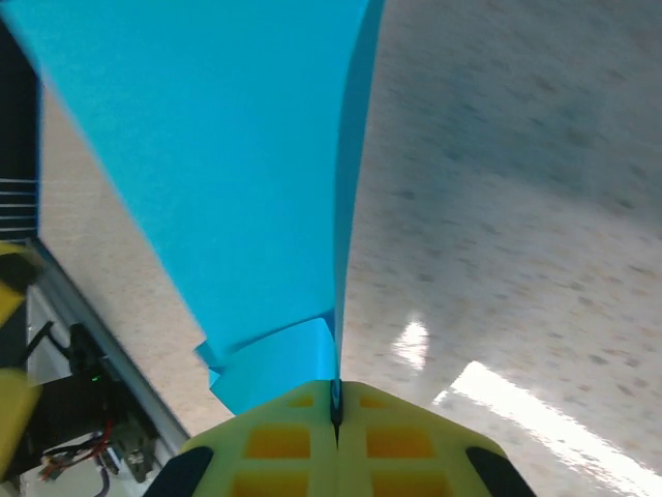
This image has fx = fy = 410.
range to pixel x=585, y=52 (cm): 13.6
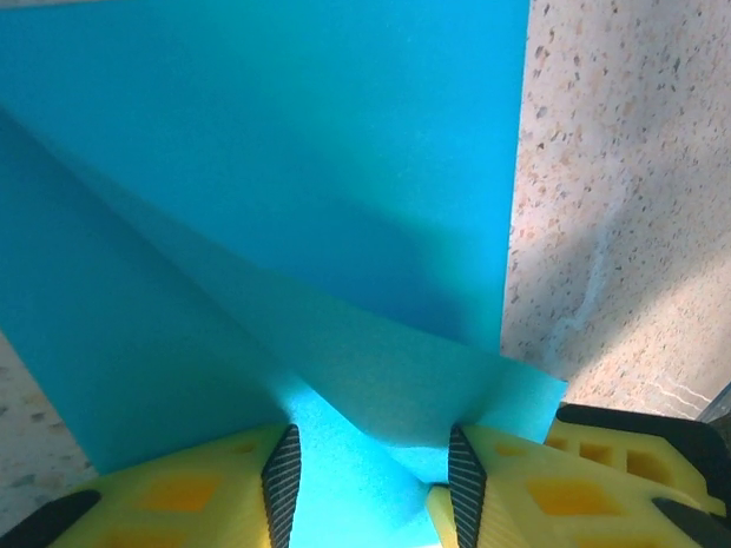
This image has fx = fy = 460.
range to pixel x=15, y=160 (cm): 5.0
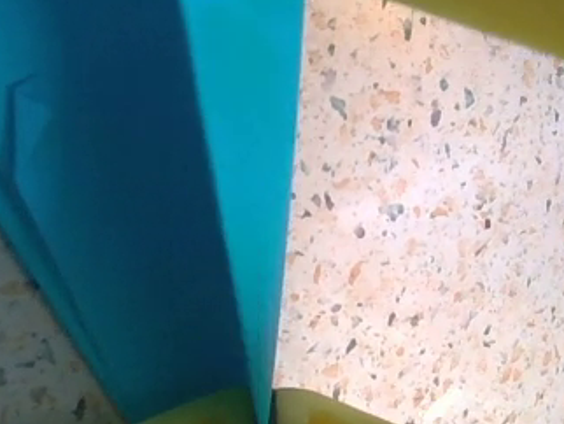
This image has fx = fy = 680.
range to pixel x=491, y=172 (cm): 13.3
